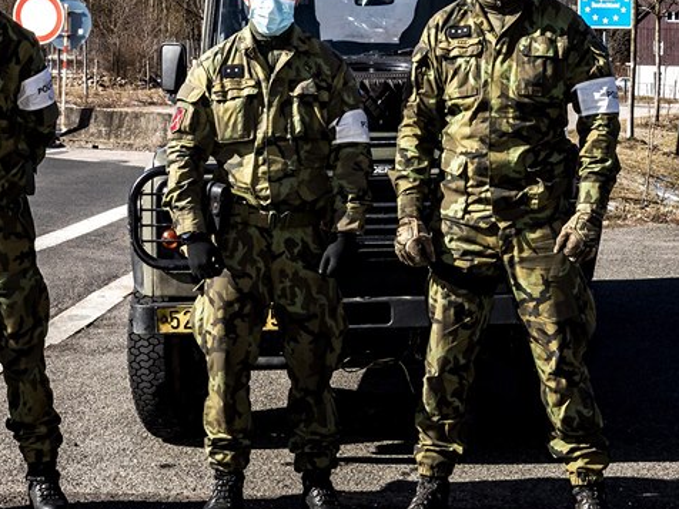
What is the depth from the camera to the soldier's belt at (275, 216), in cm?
423.4
